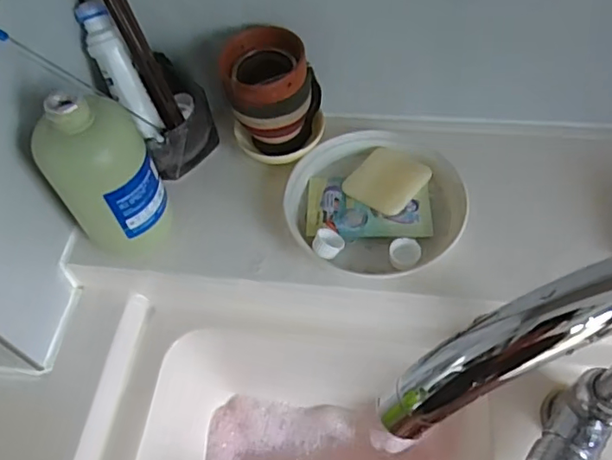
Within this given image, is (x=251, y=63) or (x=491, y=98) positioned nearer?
(x=251, y=63)

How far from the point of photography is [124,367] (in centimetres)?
48.7

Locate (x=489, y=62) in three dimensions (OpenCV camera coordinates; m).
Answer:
(0.179, -0.163, 0.547)

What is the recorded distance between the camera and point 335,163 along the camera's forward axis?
1.690 ft

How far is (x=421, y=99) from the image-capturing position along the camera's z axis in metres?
0.55

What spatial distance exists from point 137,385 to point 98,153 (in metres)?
0.20

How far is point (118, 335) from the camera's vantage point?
495mm

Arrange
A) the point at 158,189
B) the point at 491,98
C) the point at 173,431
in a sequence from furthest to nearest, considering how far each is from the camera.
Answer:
the point at 491,98 → the point at 173,431 → the point at 158,189

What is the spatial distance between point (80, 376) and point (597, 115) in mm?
534

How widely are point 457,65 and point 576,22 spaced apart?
0.364 feet

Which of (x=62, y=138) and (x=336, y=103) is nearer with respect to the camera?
(x=62, y=138)

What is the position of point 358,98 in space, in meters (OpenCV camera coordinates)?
(0.051, -0.128, 0.544)

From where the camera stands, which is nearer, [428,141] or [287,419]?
[428,141]

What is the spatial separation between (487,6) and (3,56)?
425 millimetres

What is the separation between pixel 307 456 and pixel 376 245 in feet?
0.81

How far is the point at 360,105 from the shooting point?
1.788 ft

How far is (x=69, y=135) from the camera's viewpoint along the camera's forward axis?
15.10 inches

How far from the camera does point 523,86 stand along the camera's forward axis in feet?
1.80

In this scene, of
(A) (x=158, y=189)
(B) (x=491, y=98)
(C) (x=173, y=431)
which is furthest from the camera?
(B) (x=491, y=98)

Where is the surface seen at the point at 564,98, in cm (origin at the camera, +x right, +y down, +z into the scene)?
(25.2, -12.8, 54.4)

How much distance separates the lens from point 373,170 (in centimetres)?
51.0

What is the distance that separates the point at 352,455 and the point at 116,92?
41.6cm

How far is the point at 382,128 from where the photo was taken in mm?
535
